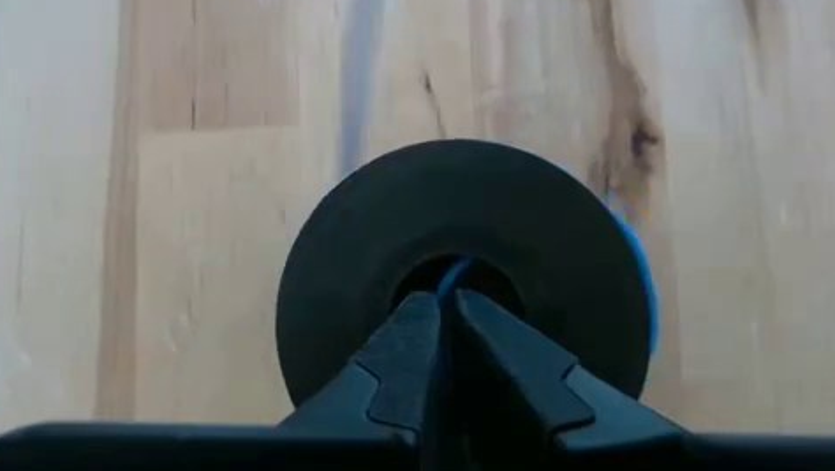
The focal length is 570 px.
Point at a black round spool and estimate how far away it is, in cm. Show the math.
Pixel: (453, 198)
Edge pixels: (282, 274), (638, 265)
Size in the image = √((638 − 282)² + (274 − 265)²) = 356 px
Real size ≈ 7.2 cm
Depth = focal length × real size / size in the image = 570 × 7.2 / 356 = 11.5 cm
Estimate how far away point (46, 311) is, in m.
0.135
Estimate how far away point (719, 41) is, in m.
0.120
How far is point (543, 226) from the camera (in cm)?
11.5
